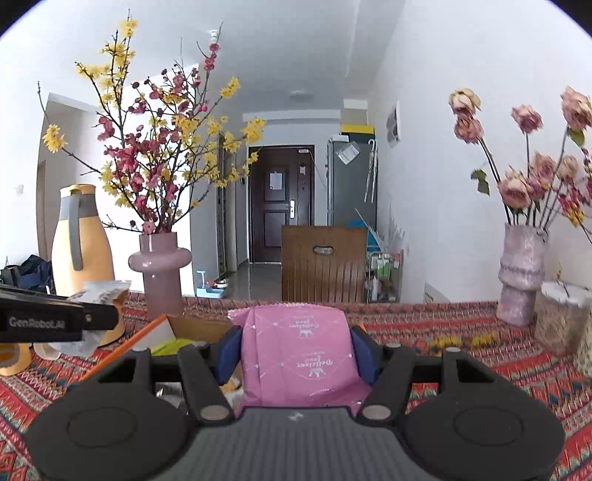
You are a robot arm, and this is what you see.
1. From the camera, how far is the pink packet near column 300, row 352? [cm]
around 10.9 cm
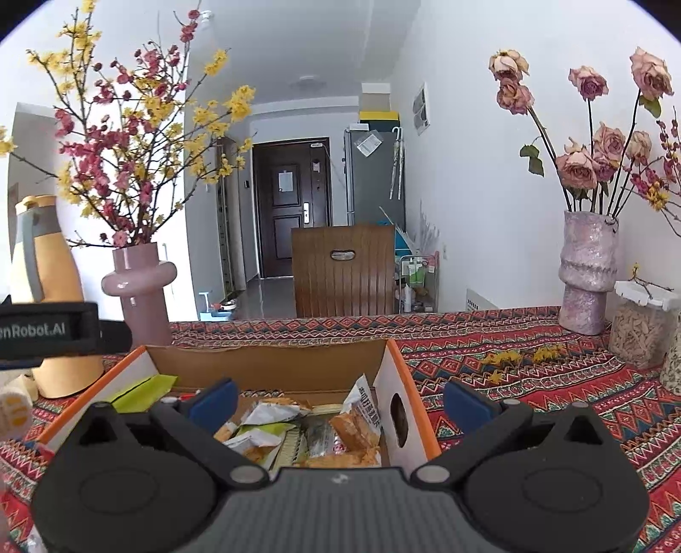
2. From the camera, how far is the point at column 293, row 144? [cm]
around 426.3 cm
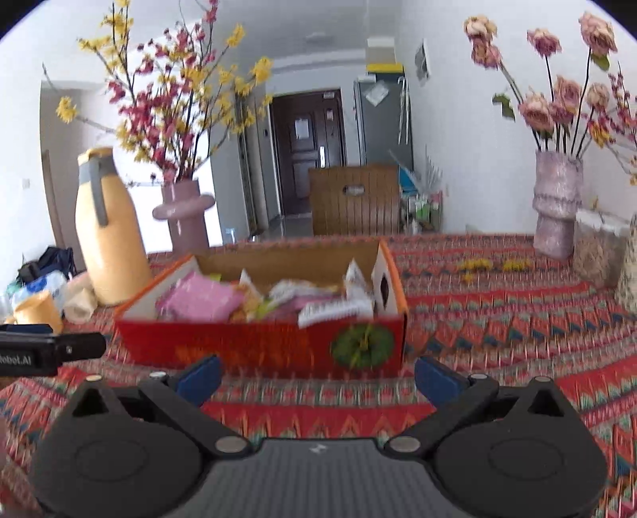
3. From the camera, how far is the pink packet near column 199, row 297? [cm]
around 31.7 cm
